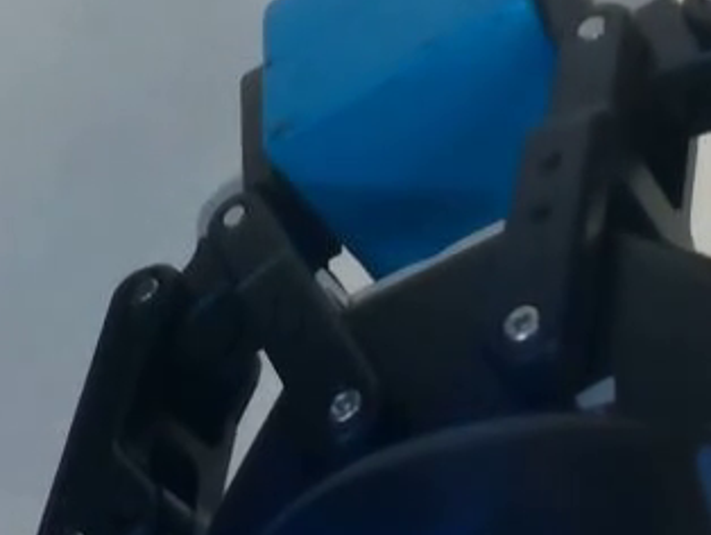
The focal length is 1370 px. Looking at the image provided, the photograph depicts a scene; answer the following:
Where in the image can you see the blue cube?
[401,78]

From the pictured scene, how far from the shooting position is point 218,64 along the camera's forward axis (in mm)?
423

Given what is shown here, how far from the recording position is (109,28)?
1.368 feet

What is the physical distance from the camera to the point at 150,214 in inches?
18.08

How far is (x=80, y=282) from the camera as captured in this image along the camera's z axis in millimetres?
478

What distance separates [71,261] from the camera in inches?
18.62

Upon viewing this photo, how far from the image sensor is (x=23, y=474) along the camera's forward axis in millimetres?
539

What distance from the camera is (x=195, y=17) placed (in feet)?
1.356

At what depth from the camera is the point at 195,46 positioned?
419mm
